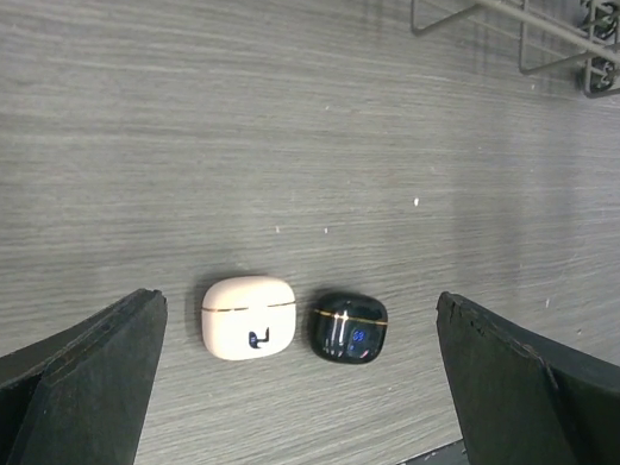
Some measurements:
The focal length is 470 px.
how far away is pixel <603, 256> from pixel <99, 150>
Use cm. Best guess: 47.6 cm.
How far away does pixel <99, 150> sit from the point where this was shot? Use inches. Maybe 9.1 in.
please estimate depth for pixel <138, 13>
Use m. 0.241 m, roughly.
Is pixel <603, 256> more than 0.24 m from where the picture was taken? Yes
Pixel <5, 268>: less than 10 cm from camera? No
